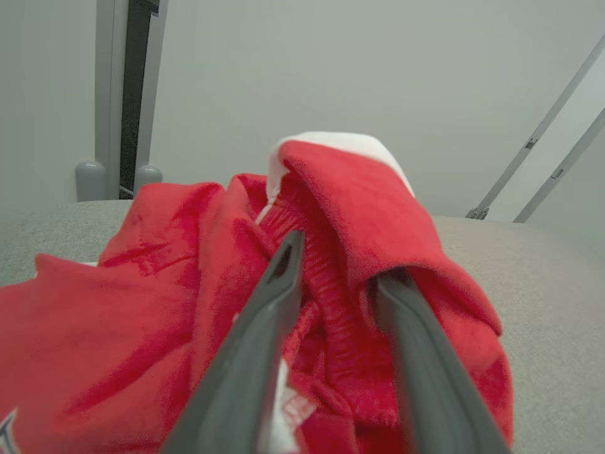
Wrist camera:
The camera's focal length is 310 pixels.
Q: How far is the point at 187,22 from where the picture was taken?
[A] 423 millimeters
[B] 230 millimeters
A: A
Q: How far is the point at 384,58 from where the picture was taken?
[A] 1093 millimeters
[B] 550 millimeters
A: B
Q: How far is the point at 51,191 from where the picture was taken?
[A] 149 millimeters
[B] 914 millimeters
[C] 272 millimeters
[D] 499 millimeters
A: D
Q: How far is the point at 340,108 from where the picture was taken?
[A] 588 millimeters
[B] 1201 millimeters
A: A
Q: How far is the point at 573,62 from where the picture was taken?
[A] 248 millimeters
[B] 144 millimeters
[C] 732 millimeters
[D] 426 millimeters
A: C
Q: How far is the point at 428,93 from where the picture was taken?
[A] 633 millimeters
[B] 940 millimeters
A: A
